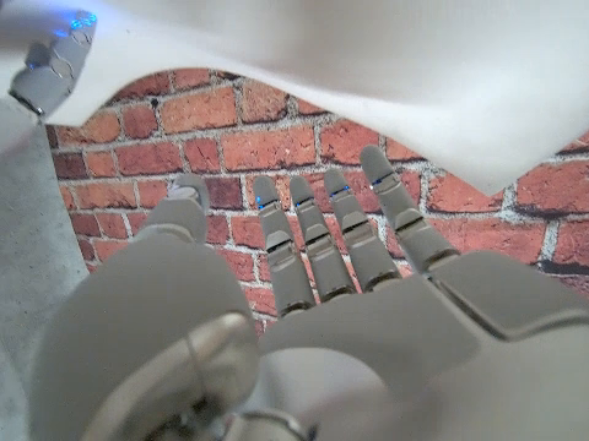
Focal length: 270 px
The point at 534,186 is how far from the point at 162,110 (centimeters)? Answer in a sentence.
The segment joining the point at 162,110 and the point at 534,186 has a length of 60.1 cm.
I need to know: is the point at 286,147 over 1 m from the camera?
No.
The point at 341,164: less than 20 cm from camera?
No.
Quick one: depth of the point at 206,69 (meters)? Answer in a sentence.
Seen from the camera, the point at 206,69 lies at a depth of 0.467 m.
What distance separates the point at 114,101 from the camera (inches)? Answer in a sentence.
From the lens, the point at 114,101 is about 22.3 in away.
